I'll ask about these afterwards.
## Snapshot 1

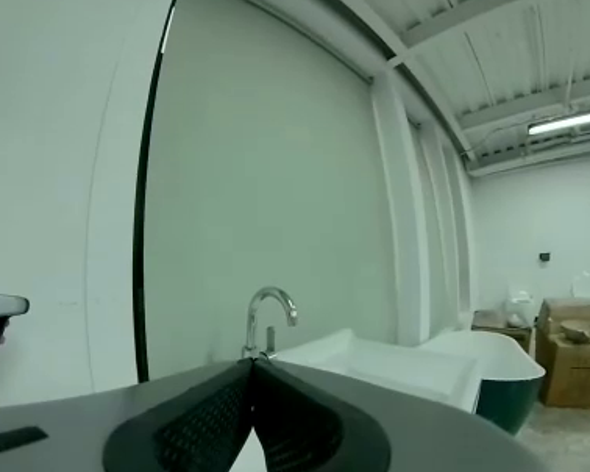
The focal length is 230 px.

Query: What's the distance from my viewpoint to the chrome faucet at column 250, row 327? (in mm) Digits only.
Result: 527
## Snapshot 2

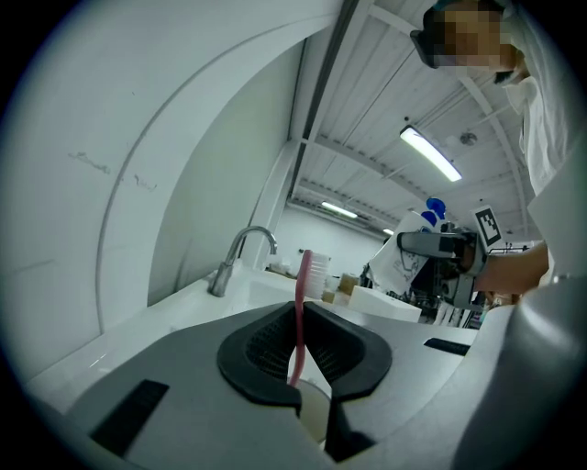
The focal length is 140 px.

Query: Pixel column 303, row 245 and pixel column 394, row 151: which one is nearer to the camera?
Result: pixel column 394, row 151
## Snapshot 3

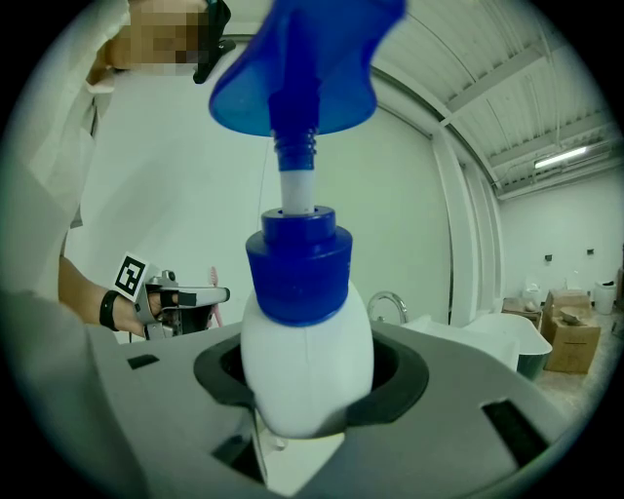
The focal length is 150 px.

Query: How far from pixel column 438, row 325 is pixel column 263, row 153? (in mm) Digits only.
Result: 1143
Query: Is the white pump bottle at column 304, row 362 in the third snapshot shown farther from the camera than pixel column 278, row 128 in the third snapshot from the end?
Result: No
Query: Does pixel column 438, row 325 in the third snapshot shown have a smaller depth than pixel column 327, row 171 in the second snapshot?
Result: Yes
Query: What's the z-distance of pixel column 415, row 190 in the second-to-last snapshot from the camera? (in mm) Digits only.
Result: 2303
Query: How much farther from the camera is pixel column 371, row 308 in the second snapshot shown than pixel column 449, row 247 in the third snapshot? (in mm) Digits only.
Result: 1486
